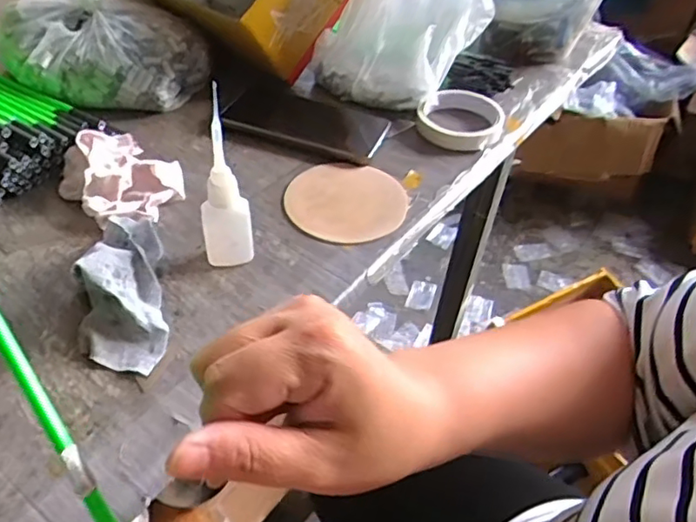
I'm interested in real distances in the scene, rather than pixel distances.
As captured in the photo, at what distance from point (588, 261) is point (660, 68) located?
0.498 metres

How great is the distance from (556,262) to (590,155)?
0.895 ft

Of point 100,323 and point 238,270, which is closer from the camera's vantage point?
point 100,323

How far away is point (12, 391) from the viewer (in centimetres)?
37.2

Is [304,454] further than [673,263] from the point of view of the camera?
No

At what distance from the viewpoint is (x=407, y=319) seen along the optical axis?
1.389 metres

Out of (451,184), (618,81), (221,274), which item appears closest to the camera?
(221,274)

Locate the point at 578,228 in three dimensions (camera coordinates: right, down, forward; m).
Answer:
(0.599, -0.085, 1.523)

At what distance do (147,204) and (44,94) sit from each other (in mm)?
195

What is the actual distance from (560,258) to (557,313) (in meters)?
1.206

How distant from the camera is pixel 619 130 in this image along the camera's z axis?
4.540ft

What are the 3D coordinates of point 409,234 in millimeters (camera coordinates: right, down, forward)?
(52, -22, 496)

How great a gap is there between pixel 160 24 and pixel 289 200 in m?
0.245

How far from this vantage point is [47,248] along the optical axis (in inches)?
18.18

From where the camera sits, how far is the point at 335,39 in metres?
0.617

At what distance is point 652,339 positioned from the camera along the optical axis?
12.65 inches

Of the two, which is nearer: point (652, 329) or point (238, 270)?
point (652, 329)

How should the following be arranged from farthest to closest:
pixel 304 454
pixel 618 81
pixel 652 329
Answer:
1. pixel 618 81
2. pixel 652 329
3. pixel 304 454

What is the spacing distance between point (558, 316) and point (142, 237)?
12.23 inches

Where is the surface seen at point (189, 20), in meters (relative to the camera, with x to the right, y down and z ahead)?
(-0.167, -0.253, 0.618)

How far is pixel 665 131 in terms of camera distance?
1411 millimetres

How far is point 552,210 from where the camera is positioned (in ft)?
5.041

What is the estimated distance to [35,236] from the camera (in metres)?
0.473
